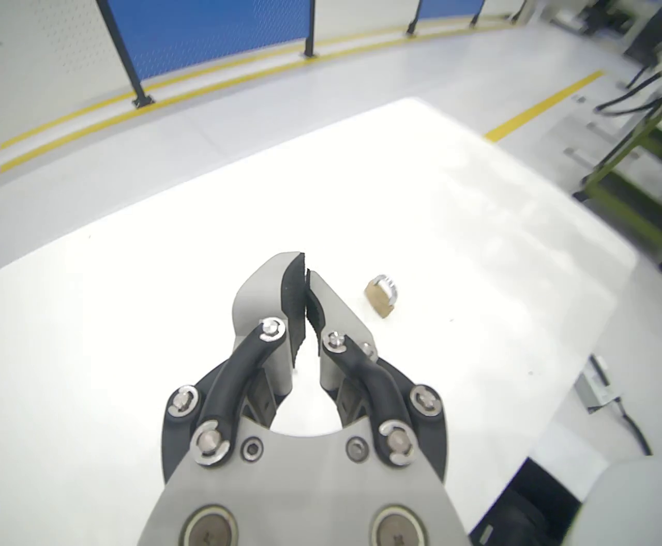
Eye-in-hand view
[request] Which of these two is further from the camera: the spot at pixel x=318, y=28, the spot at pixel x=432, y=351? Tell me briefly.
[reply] the spot at pixel x=318, y=28
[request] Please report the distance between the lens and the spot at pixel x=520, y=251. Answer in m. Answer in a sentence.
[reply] It's roughly 0.393 metres from the lens.
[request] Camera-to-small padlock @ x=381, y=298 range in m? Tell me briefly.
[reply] 0.302 metres or so.
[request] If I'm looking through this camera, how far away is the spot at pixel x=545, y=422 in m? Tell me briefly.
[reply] Looks like 0.270 metres.
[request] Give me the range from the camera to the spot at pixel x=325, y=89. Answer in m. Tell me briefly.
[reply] Maybe 1.791 metres.
